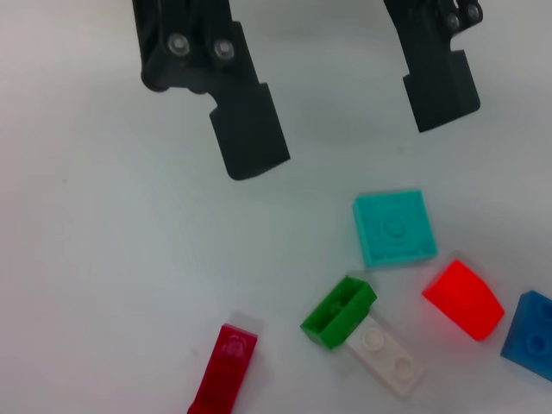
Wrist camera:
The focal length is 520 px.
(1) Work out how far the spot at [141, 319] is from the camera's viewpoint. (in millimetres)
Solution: around 225 millimetres
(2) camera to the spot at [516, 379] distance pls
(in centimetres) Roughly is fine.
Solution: around 23 centimetres
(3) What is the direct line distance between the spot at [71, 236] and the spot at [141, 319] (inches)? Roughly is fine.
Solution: around 2 inches
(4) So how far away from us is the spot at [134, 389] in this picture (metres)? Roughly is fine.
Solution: around 0.21 metres
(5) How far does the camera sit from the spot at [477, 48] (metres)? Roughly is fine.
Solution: around 0.30 metres
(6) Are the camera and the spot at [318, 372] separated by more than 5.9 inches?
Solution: yes
